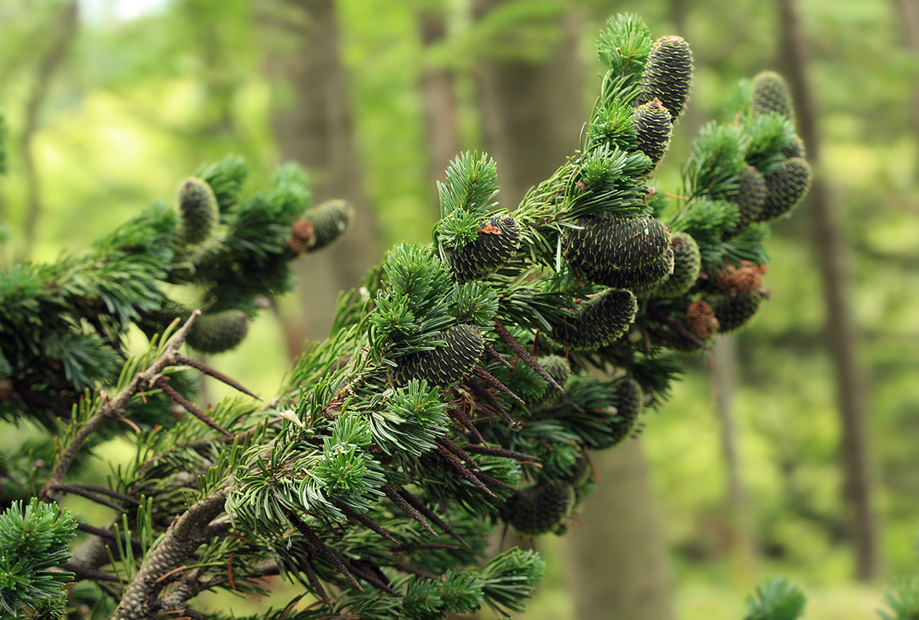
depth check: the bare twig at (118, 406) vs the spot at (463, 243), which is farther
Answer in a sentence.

The bare twig at (118, 406) is the farther one.

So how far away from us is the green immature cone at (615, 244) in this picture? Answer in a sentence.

The camera is 525 millimetres from the green immature cone at (615, 244).

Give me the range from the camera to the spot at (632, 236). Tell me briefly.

524 millimetres from the camera.

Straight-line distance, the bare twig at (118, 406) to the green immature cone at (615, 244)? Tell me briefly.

322 millimetres

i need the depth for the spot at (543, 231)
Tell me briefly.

550 millimetres, roughly.

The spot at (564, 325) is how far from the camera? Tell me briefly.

About 587 millimetres.

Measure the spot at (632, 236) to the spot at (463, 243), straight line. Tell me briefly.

roughly 92 millimetres

